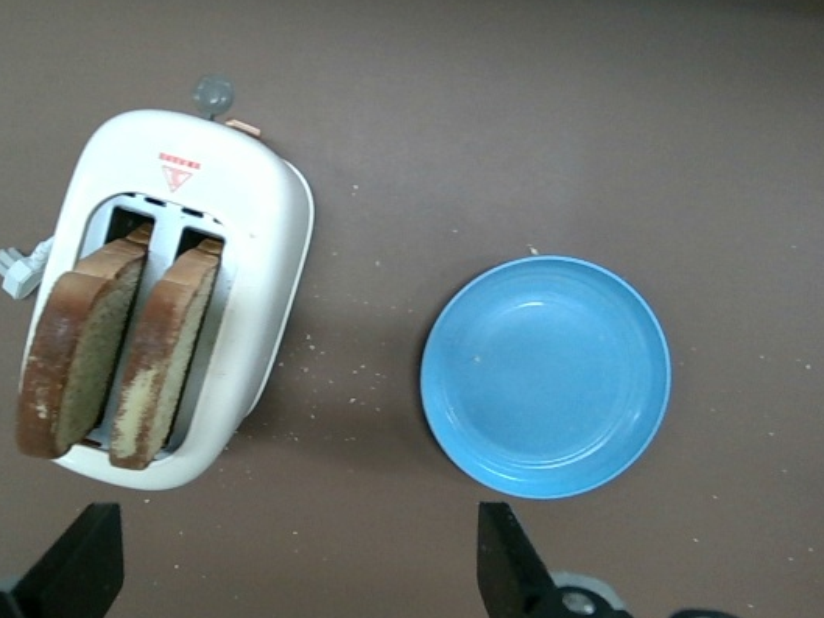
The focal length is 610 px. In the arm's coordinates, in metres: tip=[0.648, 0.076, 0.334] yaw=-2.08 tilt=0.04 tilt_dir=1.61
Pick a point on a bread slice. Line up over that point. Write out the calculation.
Bread slice: at (164, 341)
Spot straight below the gripper: (341, 317)
Error right in the picture ≈ -0.070 m
Error up in the picture ≈ 0.027 m (as if seen from straight overhead; perspective puts the point's pixel below the landing spot)
Picture right, in the arm's axes = (cos(yaw), sin(yaw)) = (cos(-2.08), sin(-2.08)) = (-0.487, -0.873)
Picture up, in the arm's axes = (-sin(yaw), cos(yaw)) = (0.873, -0.487)
Move = error right × picture right + error up × picture up = -0.070 × (-0.487, -0.873) + 0.027 × (0.873, -0.487) = (0.058, 0.048) m
Target = tip + move = (0.648, 0.076) + (0.058, 0.048) = (0.706, 0.124) m
Length of the move = √(0.058² + 0.048²) = 0.075 m
Already lined up (within 0.02 m)? 0.075 ≥ 0.02, so no
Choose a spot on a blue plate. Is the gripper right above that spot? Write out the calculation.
Blue plate: at (547, 358)
Spot straight below the gripper: (341, 317)
Error right in the picture ≈ 0.169 m
Error up in the picture ≈ -0.036 m
Picture right, in the arm's axes = (cos(yaw), sin(yaw)) = (cos(-2.08), sin(-2.08)) = (-0.487, -0.873)
Picture up, in the arm's axes = (-sin(yaw), cos(yaw)) = (0.873, -0.487)
Move = error right × picture right + error up × picture up = 0.169 × (-0.487, -0.873) + (-0.036) × (0.873, -0.487) = (-0.114, -0.130) m
Target = tip + move = (0.648, 0.076) + (-0.114, -0.130) = (0.534, -0.054) m
Length of the move = √((-0.114)² + (-0.130)²) = 0.173 m
Lined up (within 0.02 m)? 0.173 ≥ 0.02, so no
